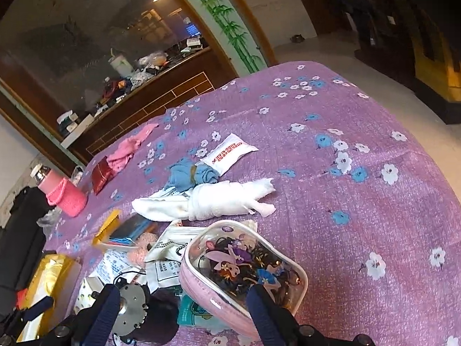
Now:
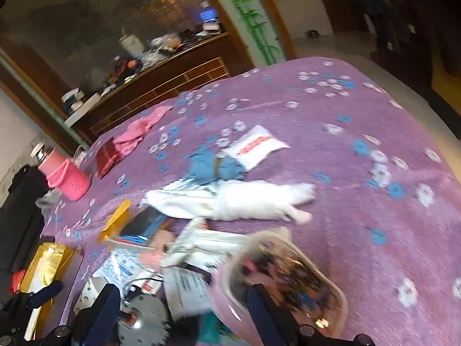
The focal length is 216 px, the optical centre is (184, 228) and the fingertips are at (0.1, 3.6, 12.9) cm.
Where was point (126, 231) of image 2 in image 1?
[115, 234]
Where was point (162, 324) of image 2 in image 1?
[142, 306]
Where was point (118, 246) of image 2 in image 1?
[109, 248]
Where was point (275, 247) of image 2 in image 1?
[235, 231]
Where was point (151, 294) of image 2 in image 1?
[134, 283]
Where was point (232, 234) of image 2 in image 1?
[202, 228]
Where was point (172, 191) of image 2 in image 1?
[154, 198]
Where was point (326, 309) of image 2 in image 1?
[287, 283]
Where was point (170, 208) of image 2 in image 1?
[153, 213]
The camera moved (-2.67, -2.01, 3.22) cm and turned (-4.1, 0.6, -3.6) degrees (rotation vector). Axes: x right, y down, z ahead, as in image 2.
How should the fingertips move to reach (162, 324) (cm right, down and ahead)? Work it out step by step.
In image 1: (142, 306)
Lens distortion: small
Without the rotation = (142, 306) rotated by (4.1, -0.6, 3.6) degrees = (136, 286)
Shift in y = 286 − 324 = -38 px
Pixels from centre = 286 − 228 = 58 px
Depth = (focal length × move down − pixels from centre × move ahead) / shift = (216 × (-2.01) − 58 × 3.22) / (-38) = (-434.16 − 186.76) / (-38) = -620.92 / (-38) = 16.3 cm
Right of the camera ≈ -1.7 cm
Down from the camera ≈ 7.8 cm
Offset = (right, down, depth) − fingertips = (-1.7, 7.8, 16.3) − (0.1, 3.6, 12.9) = (-1.8, 4.2, 3.4) cm
Would the fingertips close on that exact spot? no
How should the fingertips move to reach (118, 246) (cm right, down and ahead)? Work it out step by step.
In image 1: (109, 248)
Lens distortion: small
Without the rotation = (109, 248) rotated by (4.1, -0.6, 3.6) degrees = (106, 228)
Shift in y = 228 − 246 = -18 px
Pixels from centre = 228 − 228 = 0 px
Depth = (focal length × move down − pixels from centre × move ahead) / shift = (216 × (-2.01) − 0 × 3.22) / (-18) = (-434.16 − 0) / (-18) = -434.16 / (-18) = 24.1 cm
Right of the camera ≈ -7.6 cm
Down from the camera ≈ 2.0 cm
Offset = (right, down, depth) − fingertips = (-7.6, 2.0, 24.1) − (0.1, 3.6, 12.9) = (-7.7, -1.6, 11.2) cm
Would the fingertips close on that exact spot? no
